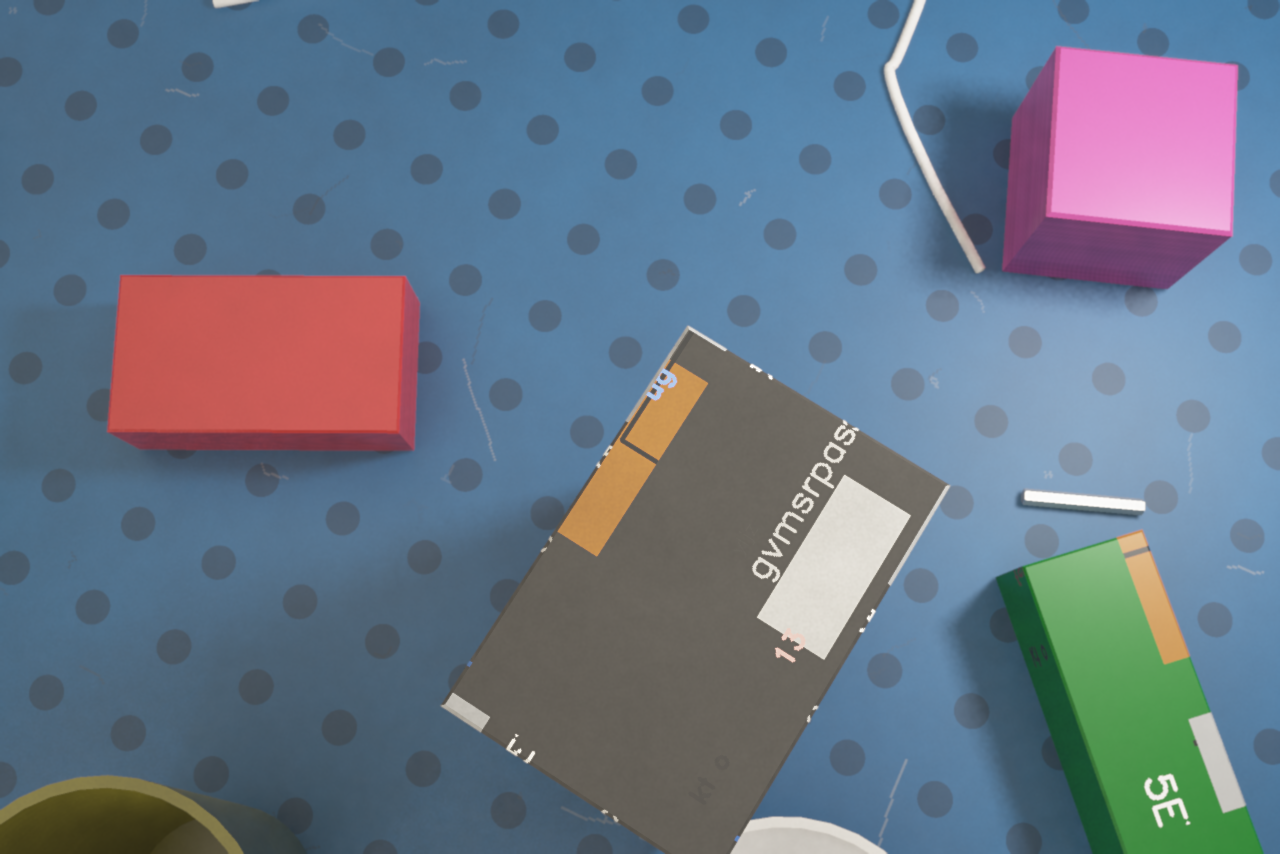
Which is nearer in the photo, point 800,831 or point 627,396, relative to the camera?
point 800,831

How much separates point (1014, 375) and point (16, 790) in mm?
354

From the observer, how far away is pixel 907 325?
1.582 feet

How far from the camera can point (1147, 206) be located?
431 millimetres

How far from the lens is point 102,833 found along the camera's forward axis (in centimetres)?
40.2

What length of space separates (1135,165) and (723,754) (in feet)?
0.810

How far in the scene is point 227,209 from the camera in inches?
19.35

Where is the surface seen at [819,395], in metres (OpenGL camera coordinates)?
(0.061, 0.011, -0.477)

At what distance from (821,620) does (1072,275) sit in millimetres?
235

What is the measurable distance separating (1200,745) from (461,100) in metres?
0.321

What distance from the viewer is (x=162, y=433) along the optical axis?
44.6cm

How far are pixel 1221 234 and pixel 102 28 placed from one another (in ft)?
1.267

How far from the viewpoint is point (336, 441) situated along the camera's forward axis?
45.8cm

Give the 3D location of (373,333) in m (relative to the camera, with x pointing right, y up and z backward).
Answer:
(-0.085, 0.030, -0.450)

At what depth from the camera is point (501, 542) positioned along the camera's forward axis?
1.534 feet

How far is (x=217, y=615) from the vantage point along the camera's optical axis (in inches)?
18.23

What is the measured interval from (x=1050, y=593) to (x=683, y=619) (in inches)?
7.01

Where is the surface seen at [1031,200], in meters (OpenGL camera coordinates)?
(0.126, 0.073, -0.453)

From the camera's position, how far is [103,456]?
0.474 metres
